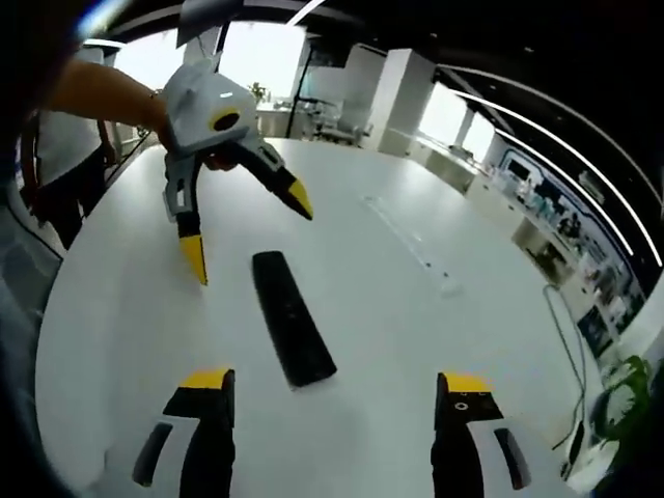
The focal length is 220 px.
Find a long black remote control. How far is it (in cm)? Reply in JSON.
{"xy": [305, 358], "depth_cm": 16.8}
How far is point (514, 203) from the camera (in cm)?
166.0
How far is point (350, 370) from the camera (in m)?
0.181
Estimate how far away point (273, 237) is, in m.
0.285
